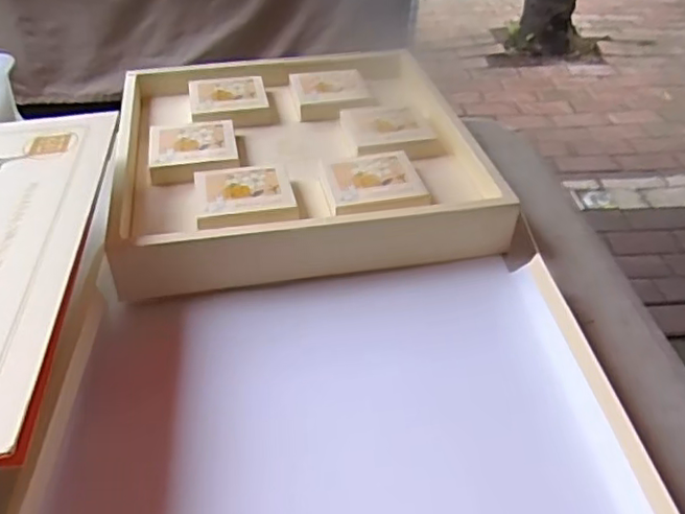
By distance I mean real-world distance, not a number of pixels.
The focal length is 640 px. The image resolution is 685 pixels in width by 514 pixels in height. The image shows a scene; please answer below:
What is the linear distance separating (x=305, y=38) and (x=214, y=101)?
1.682 meters

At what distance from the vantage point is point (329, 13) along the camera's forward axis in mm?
2307

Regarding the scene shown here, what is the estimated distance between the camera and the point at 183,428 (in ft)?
1.475

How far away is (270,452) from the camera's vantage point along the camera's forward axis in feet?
1.513

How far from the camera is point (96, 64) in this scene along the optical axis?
2303 millimetres

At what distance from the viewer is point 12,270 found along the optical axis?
41.6 centimetres

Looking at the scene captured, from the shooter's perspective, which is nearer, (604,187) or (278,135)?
(278,135)

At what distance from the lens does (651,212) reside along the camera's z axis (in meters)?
2.063

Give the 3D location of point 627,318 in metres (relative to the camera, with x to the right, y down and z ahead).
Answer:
(0.232, 0.050, 0.524)

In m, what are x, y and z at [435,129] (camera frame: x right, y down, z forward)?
(0.100, -0.137, 0.685)

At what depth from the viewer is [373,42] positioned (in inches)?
92.55

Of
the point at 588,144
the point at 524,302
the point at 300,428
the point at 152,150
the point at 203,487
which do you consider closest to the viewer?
the point at 203,487

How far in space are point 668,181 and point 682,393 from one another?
6.454ft

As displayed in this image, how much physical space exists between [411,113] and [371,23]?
70.88 inches

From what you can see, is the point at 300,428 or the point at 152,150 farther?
the point at 152,150

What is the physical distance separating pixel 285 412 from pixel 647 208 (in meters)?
1.902

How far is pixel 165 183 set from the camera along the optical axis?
2.044 ft

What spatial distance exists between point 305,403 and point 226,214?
0.172 meters

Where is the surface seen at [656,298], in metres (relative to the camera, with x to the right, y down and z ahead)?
(0.758, 0.100, 1.550)

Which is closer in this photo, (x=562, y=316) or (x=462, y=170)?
(x=562, y=316)

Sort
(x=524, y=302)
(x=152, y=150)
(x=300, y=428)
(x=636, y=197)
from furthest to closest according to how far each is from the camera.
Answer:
(x=636, y=197) > (x=152, y=150) > (x=524, y=302) > (x=300, y=428)

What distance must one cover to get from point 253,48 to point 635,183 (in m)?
1.399

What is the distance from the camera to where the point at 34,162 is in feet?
1.704
